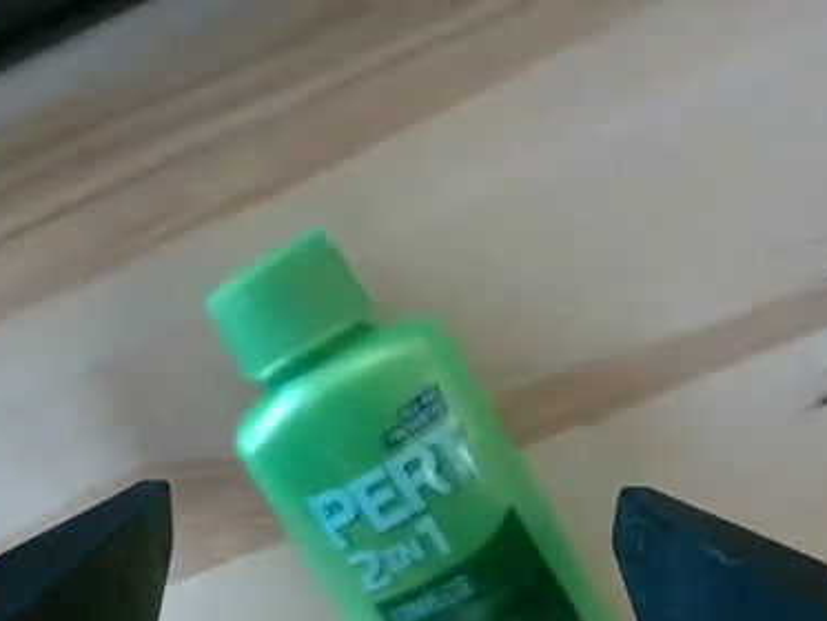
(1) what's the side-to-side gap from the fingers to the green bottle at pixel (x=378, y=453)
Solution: Left by 0.003 meters.
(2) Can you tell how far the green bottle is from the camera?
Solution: 0.101 meters.
